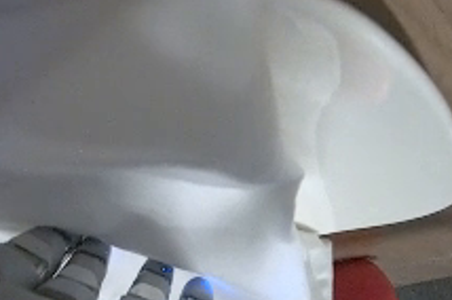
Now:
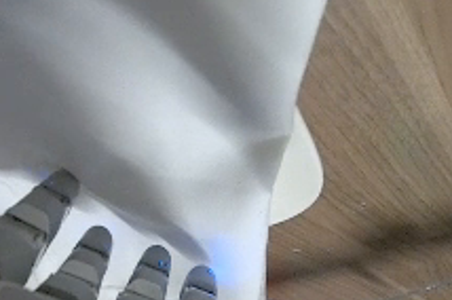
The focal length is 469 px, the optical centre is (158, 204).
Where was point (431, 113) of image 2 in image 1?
out of view
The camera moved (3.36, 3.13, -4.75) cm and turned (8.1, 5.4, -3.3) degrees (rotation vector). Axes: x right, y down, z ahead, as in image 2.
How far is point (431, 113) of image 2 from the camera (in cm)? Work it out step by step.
In image 1: out of view, so can't triangulate
Depth ~ 23.3 cm
